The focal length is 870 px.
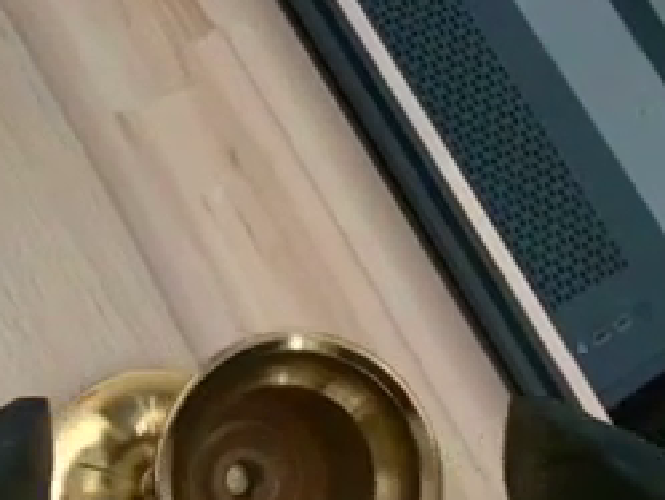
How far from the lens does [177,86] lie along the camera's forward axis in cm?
43.6

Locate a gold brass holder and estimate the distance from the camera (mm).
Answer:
[289, 485], 101 mm

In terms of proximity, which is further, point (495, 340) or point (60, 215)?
point (495, 340)

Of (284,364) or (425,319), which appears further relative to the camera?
(425,319)

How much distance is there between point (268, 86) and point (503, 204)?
0.896 feet

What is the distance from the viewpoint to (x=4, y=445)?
82 millimetres

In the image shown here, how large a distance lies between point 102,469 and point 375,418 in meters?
0.15

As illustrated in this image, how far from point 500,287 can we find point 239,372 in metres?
0.36

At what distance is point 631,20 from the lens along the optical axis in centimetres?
164.8

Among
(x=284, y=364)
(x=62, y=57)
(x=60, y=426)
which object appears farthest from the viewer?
(x=62, y=57)

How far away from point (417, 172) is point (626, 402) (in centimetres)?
30.7

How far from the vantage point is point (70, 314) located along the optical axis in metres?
0.25

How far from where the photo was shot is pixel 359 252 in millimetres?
441

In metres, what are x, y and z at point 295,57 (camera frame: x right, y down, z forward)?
(-0.021, -0.101, 0.461)

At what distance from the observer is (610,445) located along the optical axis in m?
0.09

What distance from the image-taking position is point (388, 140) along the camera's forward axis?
0.45 m

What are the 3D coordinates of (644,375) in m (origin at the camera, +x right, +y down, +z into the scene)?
(0.222, 0.092, 0.661)

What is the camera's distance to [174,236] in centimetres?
41.4
